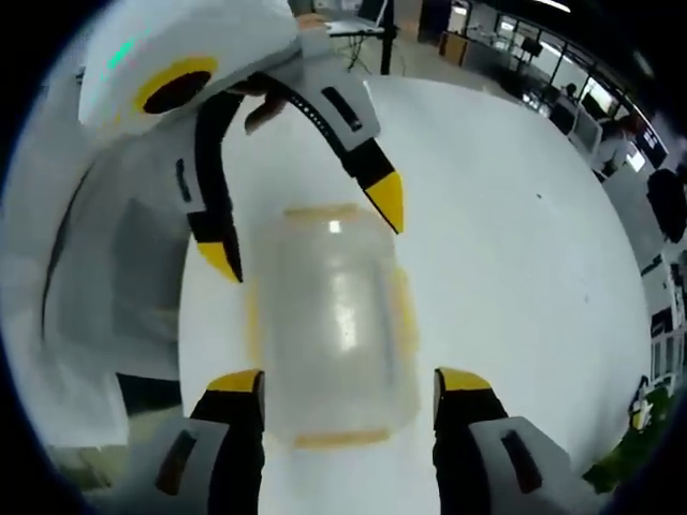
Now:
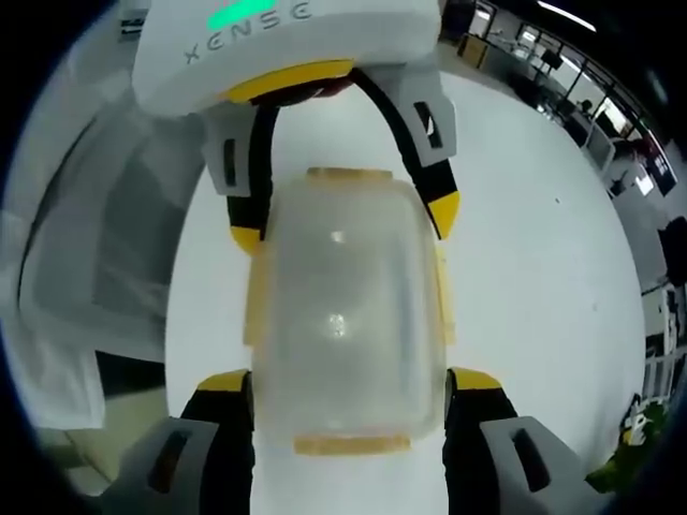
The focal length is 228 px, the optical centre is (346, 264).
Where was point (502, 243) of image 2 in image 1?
[484, 241]
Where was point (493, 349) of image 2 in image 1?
[480, 345]
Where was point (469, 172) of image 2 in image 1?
[446, 175]
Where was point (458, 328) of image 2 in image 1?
[442, 329]
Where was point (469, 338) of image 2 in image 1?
[454, 337]
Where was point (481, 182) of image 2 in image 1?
[459, 184]
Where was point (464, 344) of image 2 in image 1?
[449, 344]
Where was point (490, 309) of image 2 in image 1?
[473, 308]
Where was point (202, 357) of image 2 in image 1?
[213, 373]
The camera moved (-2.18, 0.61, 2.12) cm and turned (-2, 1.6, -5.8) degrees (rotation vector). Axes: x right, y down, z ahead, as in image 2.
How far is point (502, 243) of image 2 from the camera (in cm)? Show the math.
Match in image 1: (484, 241)
Lens distortion: too large to triangulate
Estimated depth ≈ 22.7 cm
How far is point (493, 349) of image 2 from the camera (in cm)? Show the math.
Match in image 1: (480, 345)
Lens distortion: too large to triangulate
Estimated depth ≈ 18.0 cm
